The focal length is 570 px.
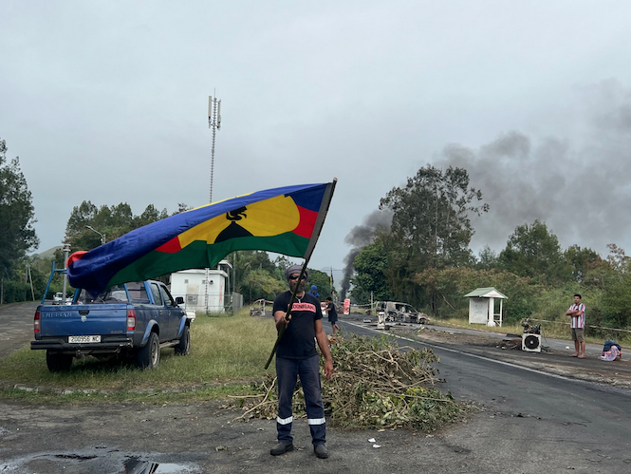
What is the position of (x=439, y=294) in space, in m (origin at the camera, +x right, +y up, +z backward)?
(13.44, -6.26, -61.79)

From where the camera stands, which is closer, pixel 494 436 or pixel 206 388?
pixel 494 436

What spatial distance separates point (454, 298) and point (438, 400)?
164 ft

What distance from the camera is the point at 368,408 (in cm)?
735

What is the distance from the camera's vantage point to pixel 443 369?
1324 centimetres

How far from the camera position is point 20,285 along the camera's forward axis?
237ft

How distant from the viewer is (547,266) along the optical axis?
73.8m

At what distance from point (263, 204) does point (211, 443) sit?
2.81m

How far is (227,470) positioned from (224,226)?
2.99 metres

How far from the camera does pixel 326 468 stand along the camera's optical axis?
210 inches

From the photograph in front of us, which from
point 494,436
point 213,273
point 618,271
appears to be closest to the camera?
point 494,436

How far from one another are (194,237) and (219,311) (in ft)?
138

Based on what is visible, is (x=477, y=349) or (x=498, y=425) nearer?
(x=498, y=425)

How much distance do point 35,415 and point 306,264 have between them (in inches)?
184

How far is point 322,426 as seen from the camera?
5.80 meters

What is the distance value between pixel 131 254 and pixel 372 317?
44.8 meters

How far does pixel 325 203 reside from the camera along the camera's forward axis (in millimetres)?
6617

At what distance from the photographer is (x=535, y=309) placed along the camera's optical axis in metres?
41.2

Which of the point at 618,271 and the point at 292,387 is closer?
the point at 292,387

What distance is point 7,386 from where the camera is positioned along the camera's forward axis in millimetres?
9769

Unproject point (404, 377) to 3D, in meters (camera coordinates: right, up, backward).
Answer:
(1.37, -2.16, -8.81)

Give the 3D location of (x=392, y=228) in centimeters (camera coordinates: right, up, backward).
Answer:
(902, 100, -6707)

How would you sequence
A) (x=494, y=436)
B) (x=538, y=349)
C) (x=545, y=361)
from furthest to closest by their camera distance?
(x=538, y=349), (x=545, y=361), (x=494, y=436)
